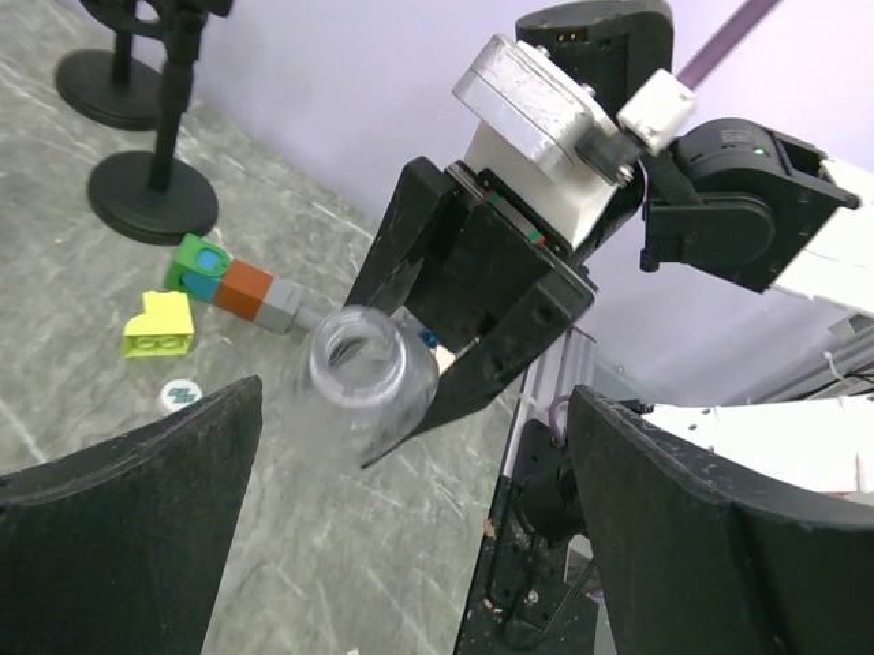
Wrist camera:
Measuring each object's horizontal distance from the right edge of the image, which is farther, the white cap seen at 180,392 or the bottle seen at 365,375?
the white cap
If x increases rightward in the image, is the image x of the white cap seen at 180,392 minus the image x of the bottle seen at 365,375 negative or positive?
negative
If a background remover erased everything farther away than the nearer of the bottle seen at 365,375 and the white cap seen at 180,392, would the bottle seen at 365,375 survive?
yes
